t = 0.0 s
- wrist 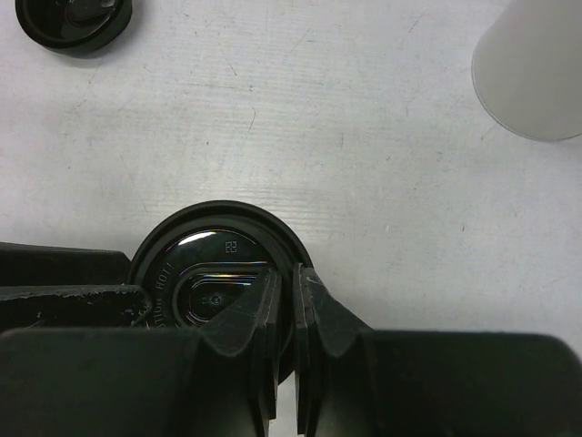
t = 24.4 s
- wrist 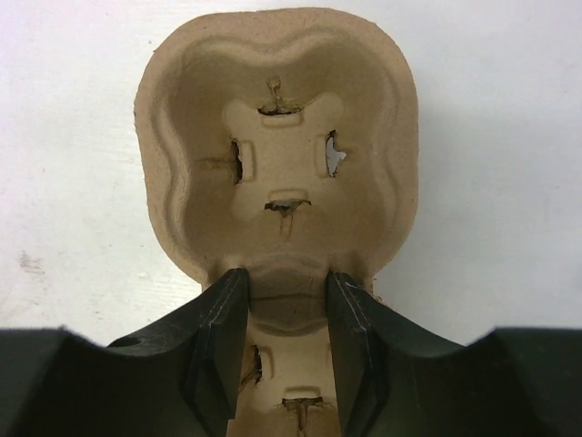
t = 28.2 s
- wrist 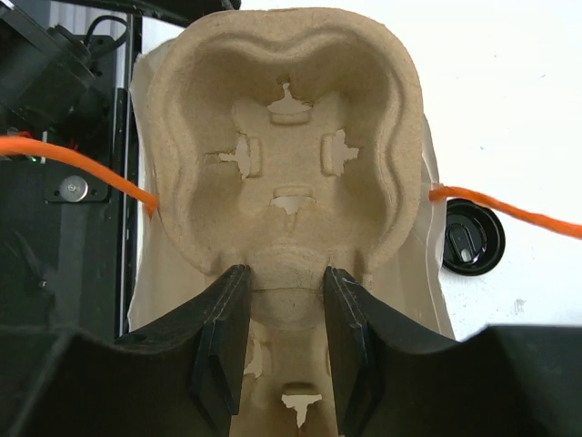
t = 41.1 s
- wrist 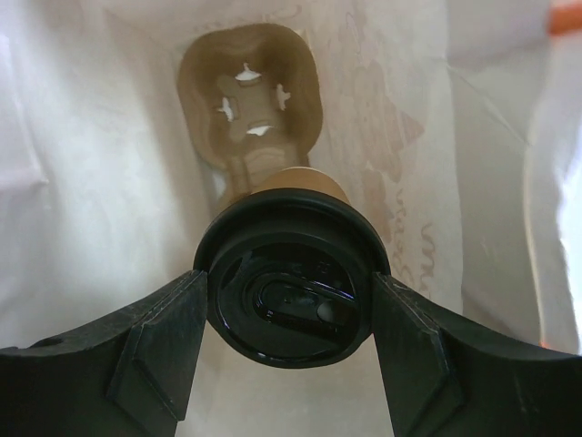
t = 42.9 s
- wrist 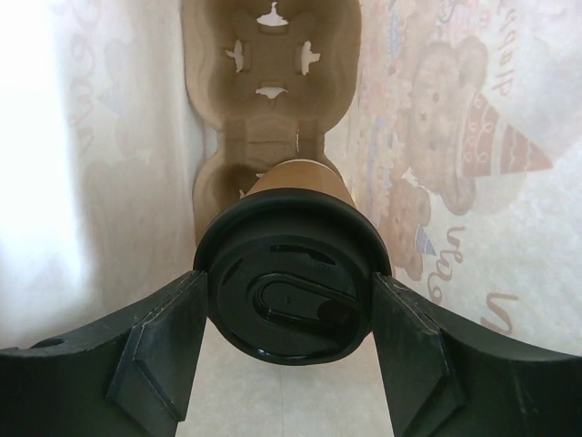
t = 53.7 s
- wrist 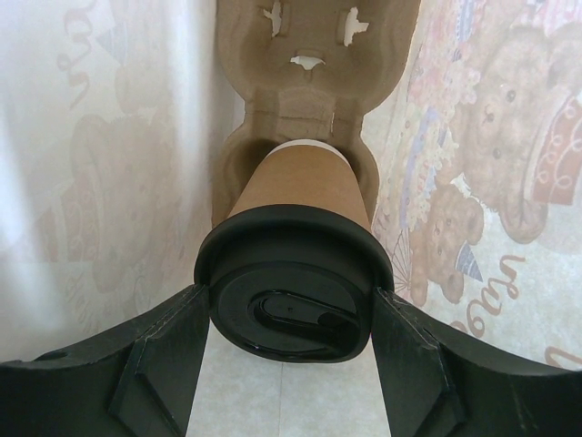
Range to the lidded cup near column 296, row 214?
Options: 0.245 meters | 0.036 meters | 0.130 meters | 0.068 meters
0.130 meters
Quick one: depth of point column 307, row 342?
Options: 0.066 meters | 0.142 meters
0.142 meters
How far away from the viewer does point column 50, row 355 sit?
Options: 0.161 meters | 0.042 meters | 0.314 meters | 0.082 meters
0.042 meters
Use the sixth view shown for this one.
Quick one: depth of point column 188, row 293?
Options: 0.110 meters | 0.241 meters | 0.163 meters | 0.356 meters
0.110 meters
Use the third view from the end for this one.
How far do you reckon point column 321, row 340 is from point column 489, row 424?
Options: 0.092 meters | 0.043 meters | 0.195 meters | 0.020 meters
0.092 meters
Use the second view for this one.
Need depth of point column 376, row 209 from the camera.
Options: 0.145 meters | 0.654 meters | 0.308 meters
0.145 meters
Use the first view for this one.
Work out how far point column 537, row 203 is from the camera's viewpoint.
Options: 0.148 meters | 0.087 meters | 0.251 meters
0.251 meters
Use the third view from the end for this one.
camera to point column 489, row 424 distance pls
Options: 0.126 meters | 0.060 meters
0.060 meters
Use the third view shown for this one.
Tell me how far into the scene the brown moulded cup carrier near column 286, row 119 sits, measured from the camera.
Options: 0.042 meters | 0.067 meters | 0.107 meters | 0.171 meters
0.171 meters
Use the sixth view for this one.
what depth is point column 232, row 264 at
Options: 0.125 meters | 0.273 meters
0.125 meters
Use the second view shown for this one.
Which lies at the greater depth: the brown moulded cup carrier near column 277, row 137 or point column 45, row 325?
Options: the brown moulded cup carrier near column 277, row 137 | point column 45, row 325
point column 45, row 325
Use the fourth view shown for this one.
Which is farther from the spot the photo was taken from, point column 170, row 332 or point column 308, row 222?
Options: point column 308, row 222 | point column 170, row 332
point column 308, row 222
